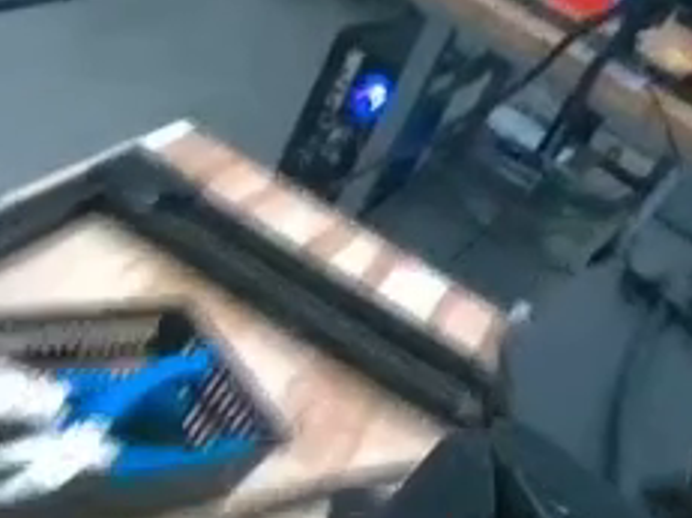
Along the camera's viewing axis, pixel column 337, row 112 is 100 in out.
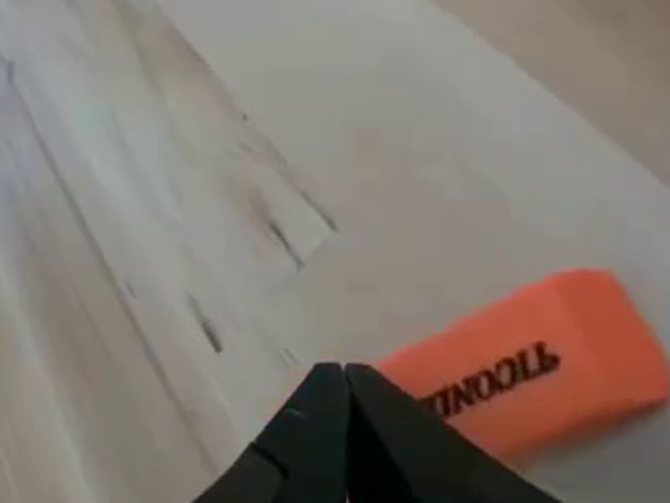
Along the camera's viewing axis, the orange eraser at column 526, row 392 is 4 in out.
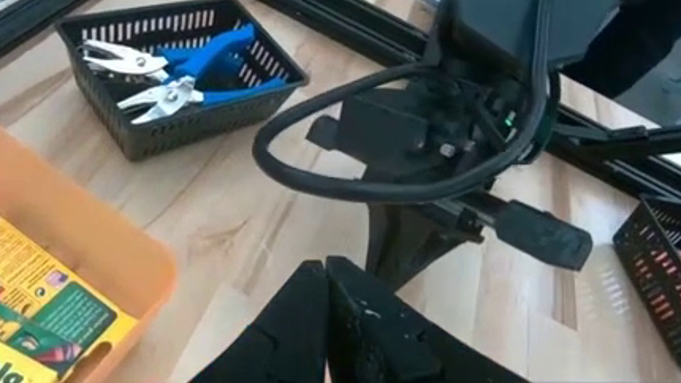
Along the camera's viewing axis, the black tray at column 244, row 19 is 17 in out.
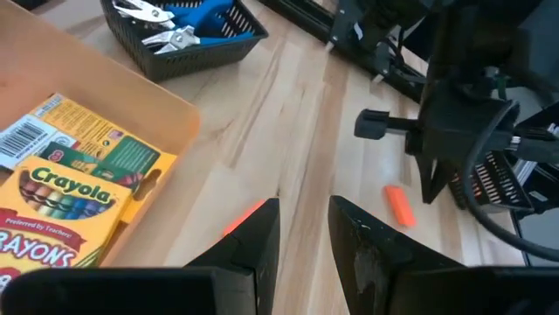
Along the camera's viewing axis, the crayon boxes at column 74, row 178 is 8 in out.
